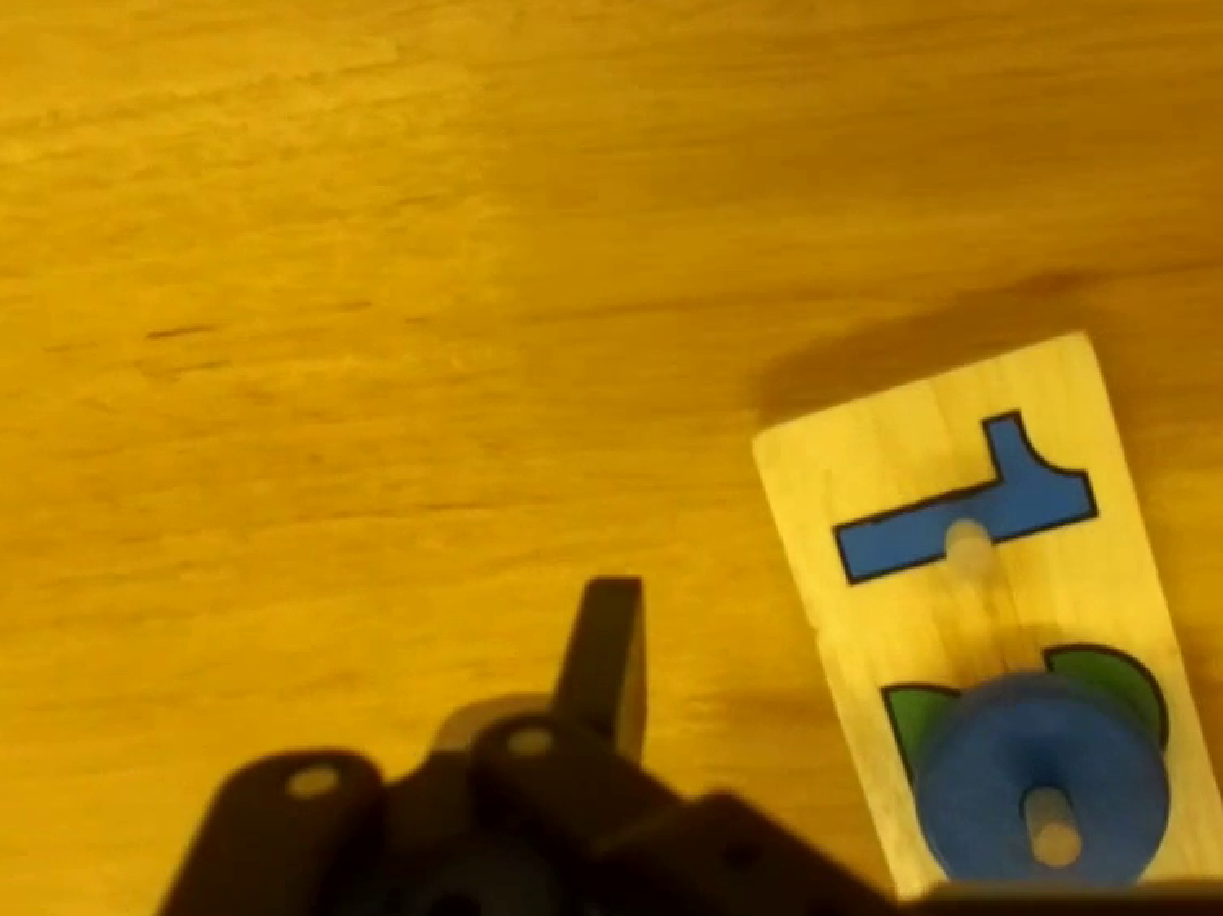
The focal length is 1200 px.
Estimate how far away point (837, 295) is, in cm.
19.0
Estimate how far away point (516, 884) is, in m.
0.112
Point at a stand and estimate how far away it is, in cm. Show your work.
Location: (884, 629)
Edge pixels: (833, 702), (1166, 600)
Span in pixels = sqrt((1166 - 833)**2 + (702 - 600)**2) = 348 px
True span ~ 5.5 cm
Distance from the camera = focal length * true span / span in pixels = 1200 * 5.5 / 348 = 19.0 cm
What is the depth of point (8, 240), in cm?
20.3
